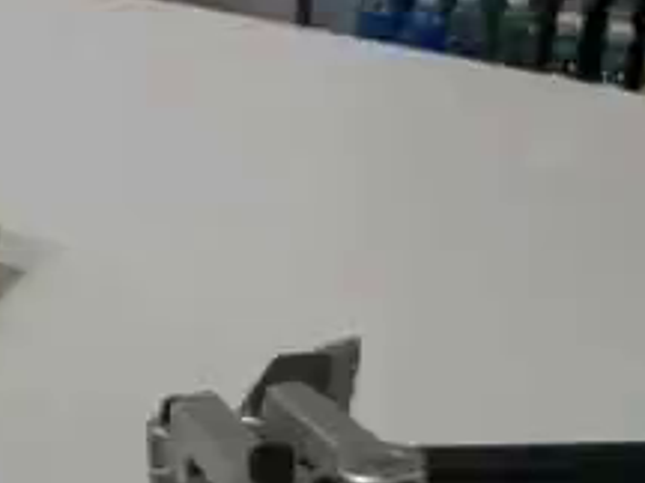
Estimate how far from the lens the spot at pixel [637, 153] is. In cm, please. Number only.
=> 56.5
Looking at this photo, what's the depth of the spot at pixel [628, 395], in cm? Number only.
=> 38.9
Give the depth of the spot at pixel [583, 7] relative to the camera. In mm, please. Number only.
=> 1410
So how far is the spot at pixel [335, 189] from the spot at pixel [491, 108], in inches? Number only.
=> 5.5
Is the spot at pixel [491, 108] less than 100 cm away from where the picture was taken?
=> Yes.
